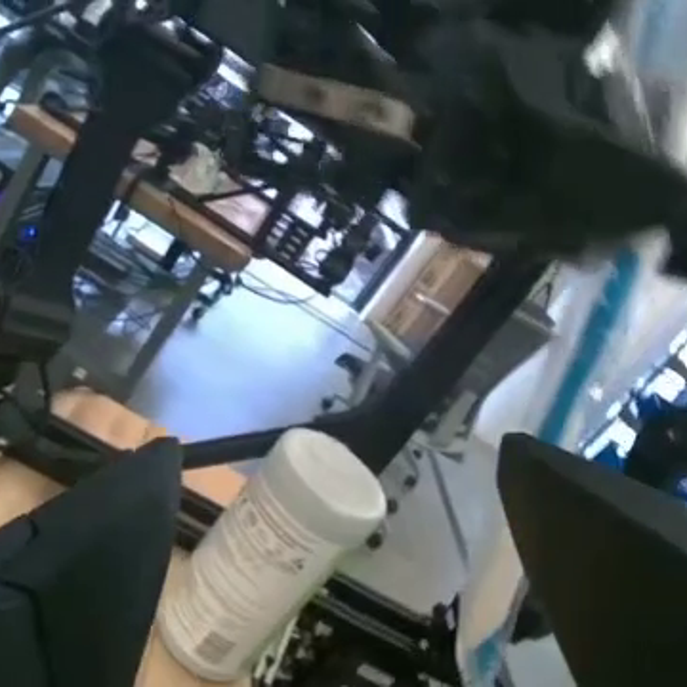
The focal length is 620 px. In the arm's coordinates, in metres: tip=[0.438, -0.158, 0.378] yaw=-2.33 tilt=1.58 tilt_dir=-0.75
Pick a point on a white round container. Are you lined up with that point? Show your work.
White round container: pixel (308, 512)
Spot straight below the gripper: below the picture
Error right in the picture ≈ 0.122 m
Error up in the picture ≈ 0.307 m
Picture right, in the arm's axes = (cos(yaw), sin(yaw)) = (cos(-2.33), sin(-2.33)) = (-0.688, -0.725)
Picture up, in the arm's axes = (-sin(yaw), cos(yaw)) = (0.725, -0.688)
Move = error right × picture right + error up × picture up = 0.122 × (-0.688, -0.725) + 0.307 × (0.725, -0.688) = (0.139, -0.300) m
Goal = tip + move = (0.438, -0.158) + (0.139, -0.300) = (0.577, -0.458) m
Distance to move = √(0.139² + (-0.300)²) = 0.331 m
Lined up (within 0.02 m)? 0.331 ≥ 0.02, so no
